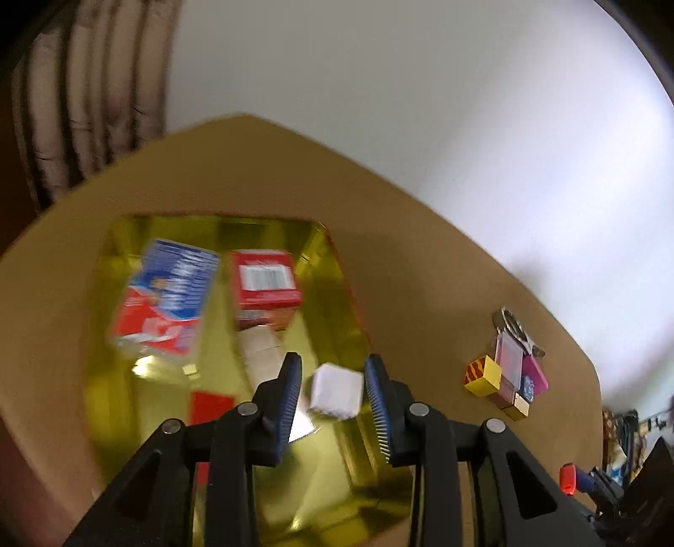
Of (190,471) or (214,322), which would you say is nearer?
(190,471)

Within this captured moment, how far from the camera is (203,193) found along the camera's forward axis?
0.812 ft

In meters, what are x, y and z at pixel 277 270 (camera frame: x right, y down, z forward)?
(-0.038, -0.011, 0.167)

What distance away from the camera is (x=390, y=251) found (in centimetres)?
30.3

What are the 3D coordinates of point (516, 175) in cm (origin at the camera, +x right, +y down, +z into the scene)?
(33.0, -20.6, 35.6)

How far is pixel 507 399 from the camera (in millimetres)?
230

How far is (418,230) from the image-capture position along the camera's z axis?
1.173ft

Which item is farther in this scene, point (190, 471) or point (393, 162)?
point (393, 162)

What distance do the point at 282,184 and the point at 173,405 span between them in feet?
0.90

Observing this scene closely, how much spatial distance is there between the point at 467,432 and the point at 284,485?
0.13 meters

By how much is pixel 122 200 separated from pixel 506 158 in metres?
0.57

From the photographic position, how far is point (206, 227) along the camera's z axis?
0.18 metres

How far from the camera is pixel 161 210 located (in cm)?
21.4

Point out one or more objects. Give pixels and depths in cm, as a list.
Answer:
- gold-lined tin [337,278]: 19.5 cm

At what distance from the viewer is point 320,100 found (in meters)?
0.39

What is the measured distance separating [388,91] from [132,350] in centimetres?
50.1

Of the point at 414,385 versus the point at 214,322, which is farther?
the point at 414,385

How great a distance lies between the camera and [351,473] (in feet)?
0.50
